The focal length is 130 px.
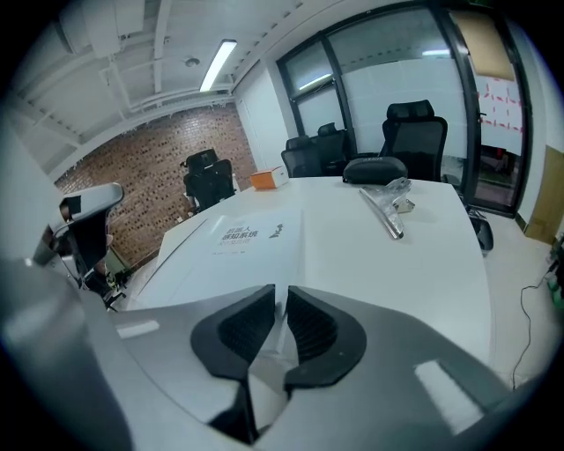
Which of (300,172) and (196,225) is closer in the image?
(196,225)

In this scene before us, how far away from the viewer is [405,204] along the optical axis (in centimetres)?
17.1

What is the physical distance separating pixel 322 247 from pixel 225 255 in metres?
0.158

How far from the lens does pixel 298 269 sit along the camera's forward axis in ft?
0.500

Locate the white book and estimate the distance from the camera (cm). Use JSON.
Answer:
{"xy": [241, 243], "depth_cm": 23.0}

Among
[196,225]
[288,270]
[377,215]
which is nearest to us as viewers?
[288,270]

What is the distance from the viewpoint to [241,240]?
0.239 metres

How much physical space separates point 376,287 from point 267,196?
40.5 cm

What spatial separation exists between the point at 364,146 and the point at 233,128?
2.740 metres

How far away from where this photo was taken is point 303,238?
0.662 ft

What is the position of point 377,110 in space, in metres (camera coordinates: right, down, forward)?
(1.243, -1.425, 1.215)

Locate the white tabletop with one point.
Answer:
(414, 265)

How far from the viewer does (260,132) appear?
2.463 m

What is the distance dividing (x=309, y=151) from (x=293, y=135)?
86.4 cm

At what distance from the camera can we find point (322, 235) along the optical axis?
0.196m

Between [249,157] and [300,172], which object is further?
[249,157]

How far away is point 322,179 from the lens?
46.0 cm

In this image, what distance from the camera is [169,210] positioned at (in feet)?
6.991

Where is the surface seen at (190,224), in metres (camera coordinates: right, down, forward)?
(-0.352, 0.019, 0.451)
